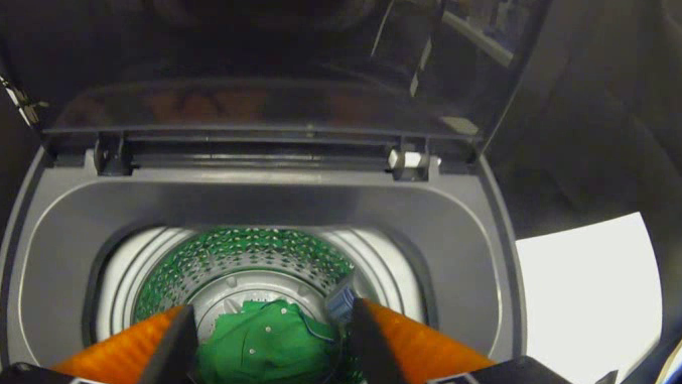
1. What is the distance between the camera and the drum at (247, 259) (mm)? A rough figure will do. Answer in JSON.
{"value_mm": 257}
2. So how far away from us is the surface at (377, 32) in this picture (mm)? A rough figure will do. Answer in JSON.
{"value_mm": 176}
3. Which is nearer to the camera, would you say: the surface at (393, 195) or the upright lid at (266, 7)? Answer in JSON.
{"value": "upright lid at (266, 7)"}
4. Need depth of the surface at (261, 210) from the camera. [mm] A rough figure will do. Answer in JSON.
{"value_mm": 248}
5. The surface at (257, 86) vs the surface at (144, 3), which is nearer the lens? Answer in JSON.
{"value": "surface at (144, 3)"}
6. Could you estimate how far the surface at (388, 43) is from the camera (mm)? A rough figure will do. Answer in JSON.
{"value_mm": 184}
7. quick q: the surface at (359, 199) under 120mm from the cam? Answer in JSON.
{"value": false}
